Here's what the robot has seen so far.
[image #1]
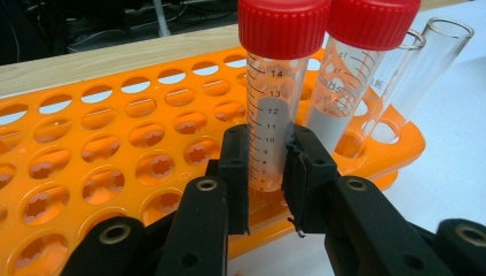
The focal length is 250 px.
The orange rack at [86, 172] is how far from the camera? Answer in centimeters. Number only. 11.2
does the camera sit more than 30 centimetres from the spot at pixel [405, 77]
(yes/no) no
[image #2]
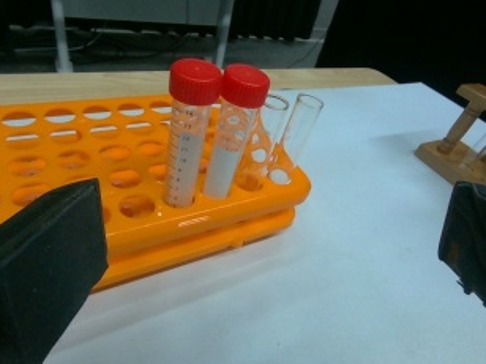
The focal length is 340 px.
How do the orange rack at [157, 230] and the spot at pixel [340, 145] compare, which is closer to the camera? orange rack at [157, 230]
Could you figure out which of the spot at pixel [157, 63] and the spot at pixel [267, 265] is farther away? spot at pixel [157, 63]
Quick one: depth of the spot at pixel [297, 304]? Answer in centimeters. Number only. 20.7
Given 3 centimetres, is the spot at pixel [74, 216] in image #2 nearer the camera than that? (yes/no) no
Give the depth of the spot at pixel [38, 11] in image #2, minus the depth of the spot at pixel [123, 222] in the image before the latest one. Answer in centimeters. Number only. 166.9
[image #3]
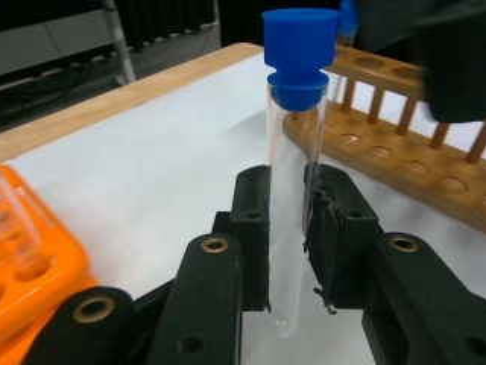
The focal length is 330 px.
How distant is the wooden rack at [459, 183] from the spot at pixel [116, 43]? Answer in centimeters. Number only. 167.3
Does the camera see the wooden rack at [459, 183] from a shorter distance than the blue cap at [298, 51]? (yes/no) no
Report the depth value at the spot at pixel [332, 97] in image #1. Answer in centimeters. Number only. 6.8
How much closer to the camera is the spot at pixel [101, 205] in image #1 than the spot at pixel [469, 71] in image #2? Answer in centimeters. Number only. 89.0
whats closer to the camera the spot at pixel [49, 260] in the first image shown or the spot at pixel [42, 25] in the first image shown spot at pixel [49, 260] in the first image shown
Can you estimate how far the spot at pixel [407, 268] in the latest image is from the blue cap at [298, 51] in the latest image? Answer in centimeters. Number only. 4.6
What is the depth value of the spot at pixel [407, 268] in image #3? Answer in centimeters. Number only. 6.2
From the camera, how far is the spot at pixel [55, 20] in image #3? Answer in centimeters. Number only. 144.5
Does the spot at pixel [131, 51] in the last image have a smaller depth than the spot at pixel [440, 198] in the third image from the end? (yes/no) no
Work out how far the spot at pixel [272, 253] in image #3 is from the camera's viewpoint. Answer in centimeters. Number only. 9.1
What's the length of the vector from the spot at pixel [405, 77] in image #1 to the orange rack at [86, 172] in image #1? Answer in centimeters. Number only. 14.7
